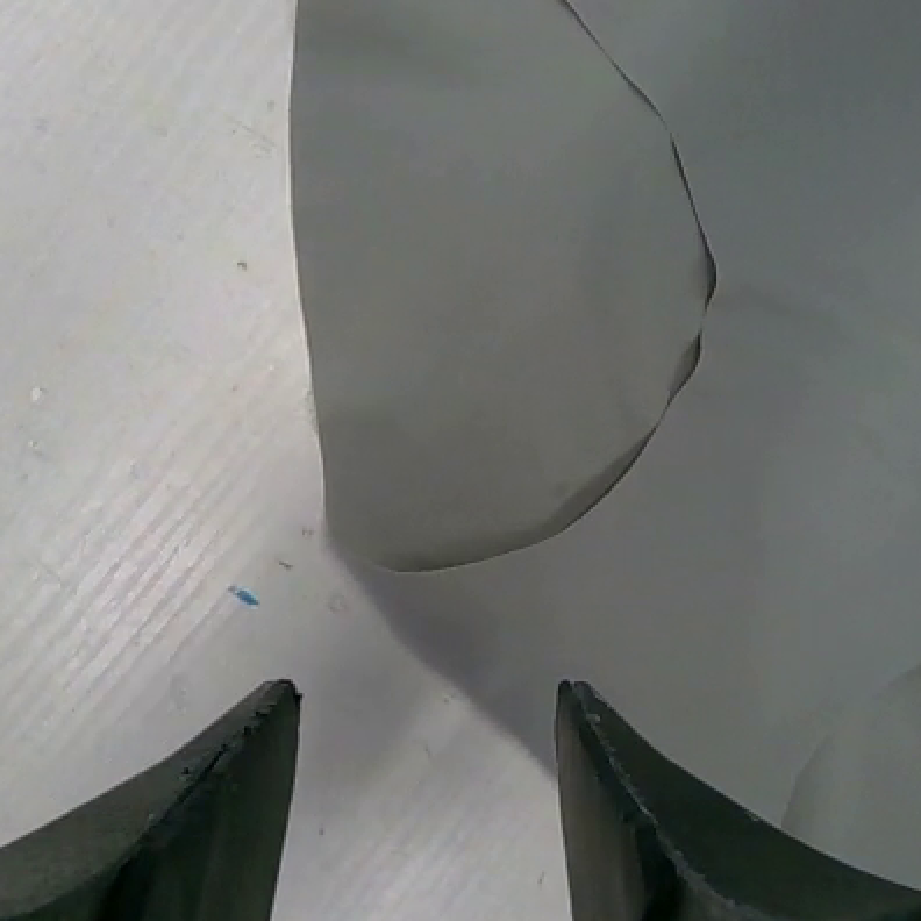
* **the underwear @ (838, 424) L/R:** right
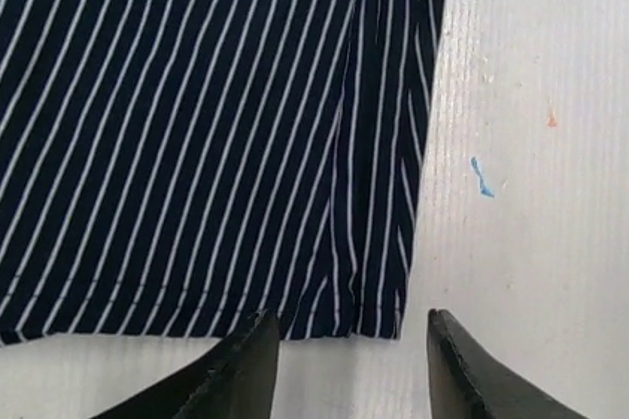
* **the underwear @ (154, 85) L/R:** left
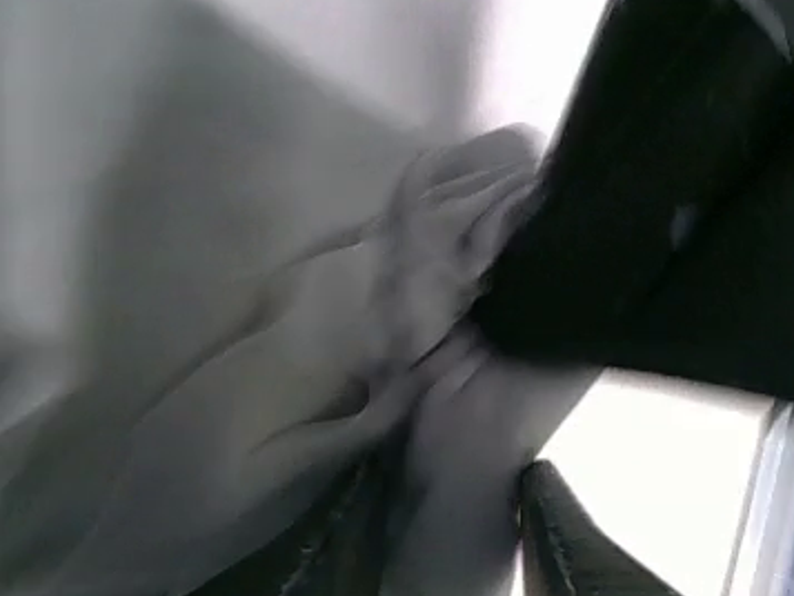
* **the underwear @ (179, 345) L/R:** left
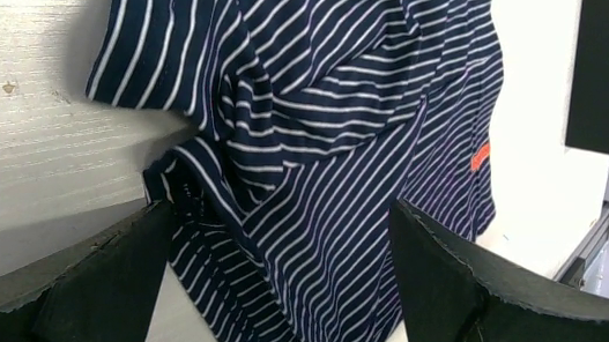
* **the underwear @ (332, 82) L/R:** right
